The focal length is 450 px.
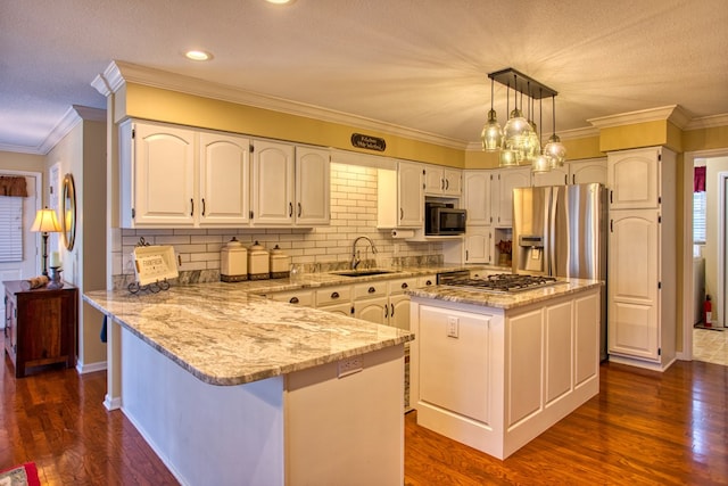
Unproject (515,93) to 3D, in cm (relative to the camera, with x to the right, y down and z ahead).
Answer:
(121, -119, 355)

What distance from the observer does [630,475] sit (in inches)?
95.8

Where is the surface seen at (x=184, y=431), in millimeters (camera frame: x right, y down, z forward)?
(-927, 977, 2305)

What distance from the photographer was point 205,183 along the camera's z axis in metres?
3.38

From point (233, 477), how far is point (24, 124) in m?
4.69

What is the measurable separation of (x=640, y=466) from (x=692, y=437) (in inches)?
25.9

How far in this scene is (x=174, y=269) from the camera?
3186mm

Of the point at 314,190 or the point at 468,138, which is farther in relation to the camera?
the point at 468,138

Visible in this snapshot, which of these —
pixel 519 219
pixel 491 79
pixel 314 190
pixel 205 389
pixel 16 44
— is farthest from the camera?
pixel 519 219

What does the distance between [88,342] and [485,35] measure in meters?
4.29

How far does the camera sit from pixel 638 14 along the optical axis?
2.26 metres

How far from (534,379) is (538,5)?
214 cm

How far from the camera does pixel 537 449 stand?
2717 mm

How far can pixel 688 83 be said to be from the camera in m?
3.34

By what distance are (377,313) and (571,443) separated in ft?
6.37

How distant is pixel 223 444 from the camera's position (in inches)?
75.8

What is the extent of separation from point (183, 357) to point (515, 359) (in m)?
1.90

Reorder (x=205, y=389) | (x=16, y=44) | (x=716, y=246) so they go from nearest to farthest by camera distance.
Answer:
1. (x=205, y=389)
2. (x=16, y=44)
3. (x=716, y=246)

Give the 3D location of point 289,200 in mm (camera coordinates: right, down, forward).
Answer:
(-652, -369, 3900)

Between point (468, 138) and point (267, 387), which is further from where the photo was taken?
point (468, 138)

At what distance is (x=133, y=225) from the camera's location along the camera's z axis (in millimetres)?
3047

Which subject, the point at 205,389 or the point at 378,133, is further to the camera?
the point at 378,133

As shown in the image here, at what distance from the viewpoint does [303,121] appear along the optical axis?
3992 mm
